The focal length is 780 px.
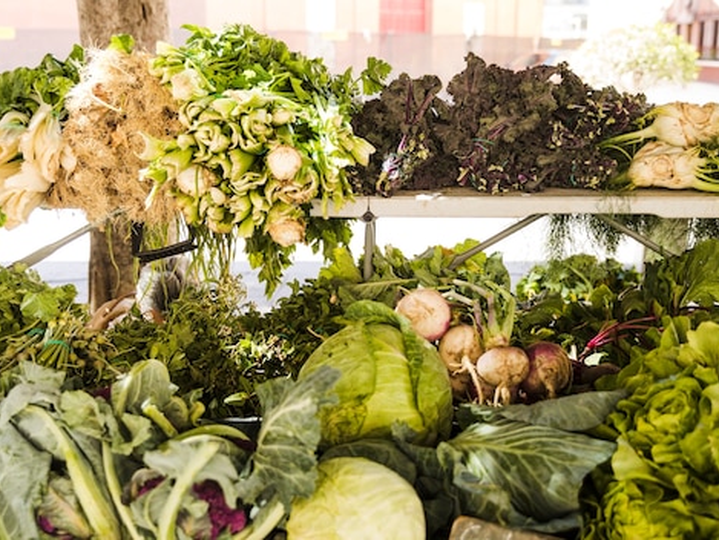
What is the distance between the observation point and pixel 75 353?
228cm

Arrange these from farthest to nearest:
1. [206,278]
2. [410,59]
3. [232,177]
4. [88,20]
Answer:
[410,59] > [88,20] > [206,278] > [232,177]

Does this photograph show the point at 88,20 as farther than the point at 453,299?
Yes

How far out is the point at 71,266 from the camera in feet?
22.2

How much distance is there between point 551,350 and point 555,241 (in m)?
1.23

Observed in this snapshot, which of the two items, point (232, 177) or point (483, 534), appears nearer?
point (483, 534)

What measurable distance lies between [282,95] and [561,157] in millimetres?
945

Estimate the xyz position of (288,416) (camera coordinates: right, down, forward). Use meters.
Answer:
(-0.14, 0.30, 1.58)

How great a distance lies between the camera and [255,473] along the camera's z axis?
154 centimetres

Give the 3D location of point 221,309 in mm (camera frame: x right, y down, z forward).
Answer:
(-474, 135, 2702)

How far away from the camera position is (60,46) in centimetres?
979

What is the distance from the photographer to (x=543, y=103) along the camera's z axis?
254 cm

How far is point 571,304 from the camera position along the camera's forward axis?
112 inches

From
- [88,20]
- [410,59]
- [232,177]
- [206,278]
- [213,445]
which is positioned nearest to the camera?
[213,445]

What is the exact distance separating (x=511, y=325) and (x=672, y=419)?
2.37 feet

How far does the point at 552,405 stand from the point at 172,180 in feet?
4.22

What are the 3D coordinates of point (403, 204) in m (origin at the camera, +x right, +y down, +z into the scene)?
(0.15, -0.21, 2.54)

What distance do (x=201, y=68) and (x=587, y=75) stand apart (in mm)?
6636

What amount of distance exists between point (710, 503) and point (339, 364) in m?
0.86

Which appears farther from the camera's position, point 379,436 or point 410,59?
point 410,59

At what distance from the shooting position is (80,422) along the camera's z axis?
5.15 feet

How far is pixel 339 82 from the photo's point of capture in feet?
8.69

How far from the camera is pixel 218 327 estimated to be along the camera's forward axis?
104 inches
